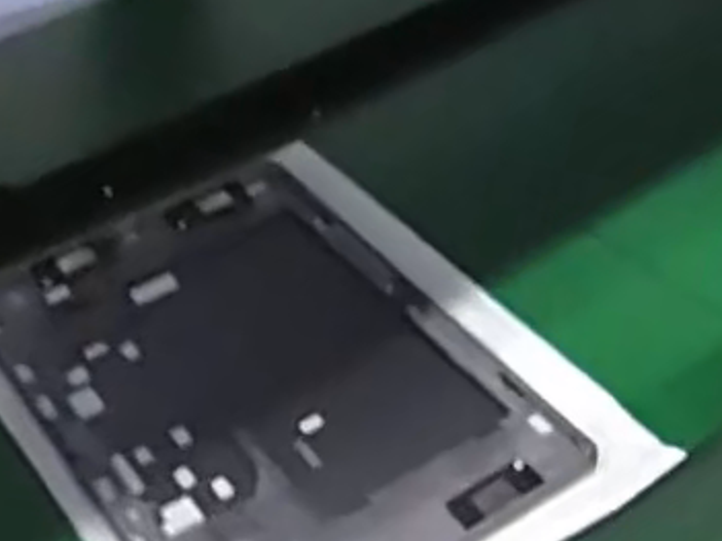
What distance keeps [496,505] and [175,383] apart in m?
0.152

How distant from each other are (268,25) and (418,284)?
0.425 m

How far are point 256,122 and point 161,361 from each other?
0.182m

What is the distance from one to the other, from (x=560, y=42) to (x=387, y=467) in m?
0.338

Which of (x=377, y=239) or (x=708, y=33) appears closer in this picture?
(x=377, y=239)

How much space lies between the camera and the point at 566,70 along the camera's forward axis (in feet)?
2.345

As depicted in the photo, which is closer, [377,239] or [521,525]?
[521,525]

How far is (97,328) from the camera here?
1.877ft

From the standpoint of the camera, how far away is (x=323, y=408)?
0.521 meters

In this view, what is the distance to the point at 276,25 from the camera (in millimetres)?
946

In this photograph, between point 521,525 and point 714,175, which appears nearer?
point 521,525

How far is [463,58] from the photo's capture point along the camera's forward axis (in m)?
0.724

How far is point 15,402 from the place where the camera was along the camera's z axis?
0.537 m

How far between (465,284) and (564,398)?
3.21 inches

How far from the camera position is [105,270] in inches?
23.59

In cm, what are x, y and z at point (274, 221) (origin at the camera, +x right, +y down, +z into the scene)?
(-4.1, -2.4, 62.1)

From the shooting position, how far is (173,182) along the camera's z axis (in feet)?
2.119

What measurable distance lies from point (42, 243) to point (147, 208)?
52 mm

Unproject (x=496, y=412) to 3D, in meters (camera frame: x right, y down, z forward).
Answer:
(0.055, 0.058, 0.509)

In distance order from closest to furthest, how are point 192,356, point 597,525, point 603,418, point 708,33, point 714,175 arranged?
point 597,525 → point 603,418 → point 192,356 → point 714,175 → point 708,33

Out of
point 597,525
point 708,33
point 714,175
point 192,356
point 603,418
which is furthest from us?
point 708,33

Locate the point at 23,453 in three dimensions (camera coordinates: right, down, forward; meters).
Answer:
(-0.133, 0.073, 0.515)

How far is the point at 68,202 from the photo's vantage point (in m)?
0.631
